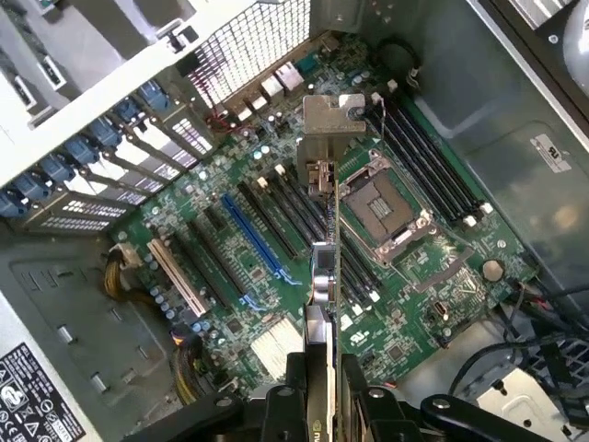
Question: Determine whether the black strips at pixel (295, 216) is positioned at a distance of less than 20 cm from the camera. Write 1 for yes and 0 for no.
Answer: 0

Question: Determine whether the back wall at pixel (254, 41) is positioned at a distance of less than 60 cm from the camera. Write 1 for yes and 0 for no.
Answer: 1

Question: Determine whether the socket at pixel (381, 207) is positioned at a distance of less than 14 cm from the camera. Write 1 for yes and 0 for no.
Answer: 0

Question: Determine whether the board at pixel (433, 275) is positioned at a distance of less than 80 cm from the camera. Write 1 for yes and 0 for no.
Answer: 1

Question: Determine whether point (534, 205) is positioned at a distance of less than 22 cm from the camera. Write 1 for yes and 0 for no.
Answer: 0

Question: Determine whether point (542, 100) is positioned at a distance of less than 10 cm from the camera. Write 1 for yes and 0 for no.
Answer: 0

